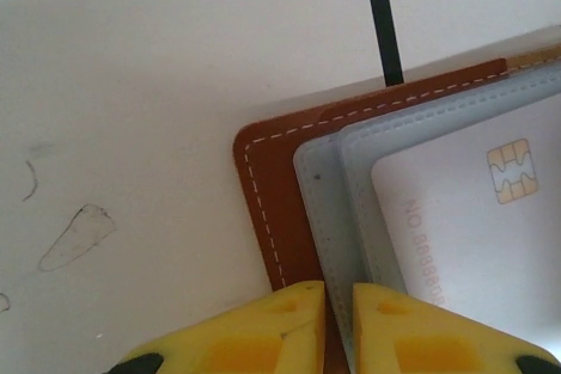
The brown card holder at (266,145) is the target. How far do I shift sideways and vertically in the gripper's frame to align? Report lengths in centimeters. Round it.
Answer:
left: 1cm, up: 3cm
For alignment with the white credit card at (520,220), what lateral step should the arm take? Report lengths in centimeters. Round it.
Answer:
right: 4cm
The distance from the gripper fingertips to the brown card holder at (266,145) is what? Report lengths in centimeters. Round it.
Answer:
3cm
